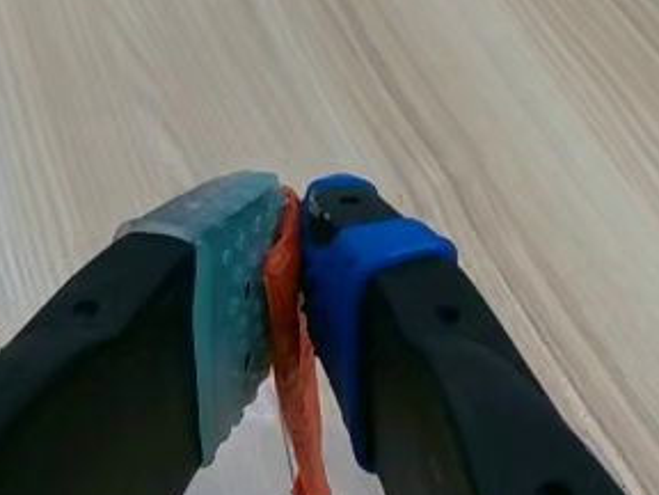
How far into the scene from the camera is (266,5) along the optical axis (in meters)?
0.412

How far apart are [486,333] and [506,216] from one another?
27.4 cm

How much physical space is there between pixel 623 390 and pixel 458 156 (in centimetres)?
11.5

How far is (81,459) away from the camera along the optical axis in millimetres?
83

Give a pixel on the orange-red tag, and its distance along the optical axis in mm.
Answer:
(291,310), 125 mm

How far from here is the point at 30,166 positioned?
0.367m

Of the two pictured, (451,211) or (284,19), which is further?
(284,19)

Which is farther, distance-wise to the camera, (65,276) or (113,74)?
(113,74)

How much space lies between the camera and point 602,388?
319 millimetres

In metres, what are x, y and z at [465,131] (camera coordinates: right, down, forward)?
(0.058, -0.049, 0.376)

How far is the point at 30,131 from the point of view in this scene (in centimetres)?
37.5

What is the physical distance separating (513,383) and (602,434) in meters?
0.251

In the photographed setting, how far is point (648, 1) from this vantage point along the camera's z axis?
414mm

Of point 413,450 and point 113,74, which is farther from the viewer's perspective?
point 113,74

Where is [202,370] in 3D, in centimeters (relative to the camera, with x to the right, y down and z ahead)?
(-1.5, 1.4, 10.7)

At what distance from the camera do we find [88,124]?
378mm

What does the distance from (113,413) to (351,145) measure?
29.2 cm

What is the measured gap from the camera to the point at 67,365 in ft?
0.266
